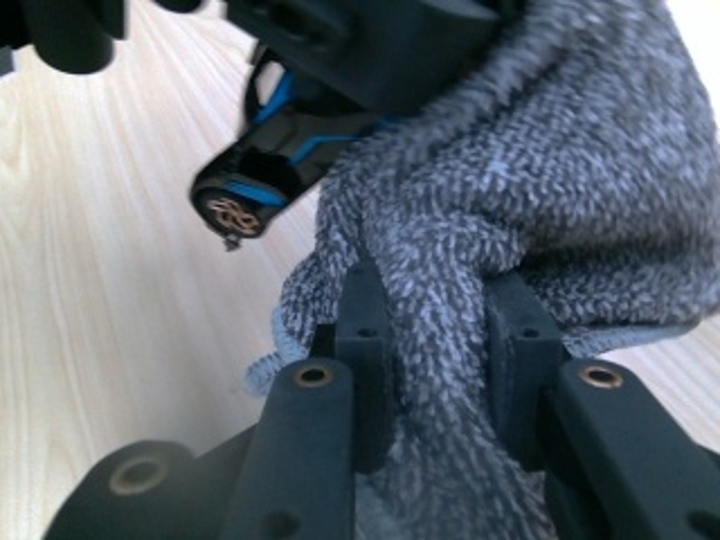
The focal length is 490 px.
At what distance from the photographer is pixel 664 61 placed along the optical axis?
0.088 m

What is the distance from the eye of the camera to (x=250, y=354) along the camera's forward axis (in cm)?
22.0

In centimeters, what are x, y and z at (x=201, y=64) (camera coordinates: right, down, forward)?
(-11.5, -15.1, 36.2)

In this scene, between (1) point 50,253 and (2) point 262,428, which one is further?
(1) point 50,253

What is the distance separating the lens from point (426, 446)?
0.078 meters

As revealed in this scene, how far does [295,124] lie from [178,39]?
1.091 feet

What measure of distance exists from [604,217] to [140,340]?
8.49 inches

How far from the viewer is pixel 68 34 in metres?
0.152

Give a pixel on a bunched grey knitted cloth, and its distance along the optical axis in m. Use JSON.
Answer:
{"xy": [570, 169], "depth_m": 0.085}

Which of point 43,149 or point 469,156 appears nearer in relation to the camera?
point 469,156

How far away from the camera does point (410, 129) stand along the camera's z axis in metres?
0.089

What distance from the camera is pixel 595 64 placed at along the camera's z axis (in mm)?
88

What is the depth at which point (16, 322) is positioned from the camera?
0.858ft

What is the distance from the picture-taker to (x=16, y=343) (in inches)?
10.00

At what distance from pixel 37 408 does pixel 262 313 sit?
111 millimetres

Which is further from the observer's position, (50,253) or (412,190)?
(50,253)

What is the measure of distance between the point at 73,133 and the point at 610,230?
0.366 meters

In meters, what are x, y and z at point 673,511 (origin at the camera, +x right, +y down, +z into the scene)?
(0.030, 0.023, 0.045)
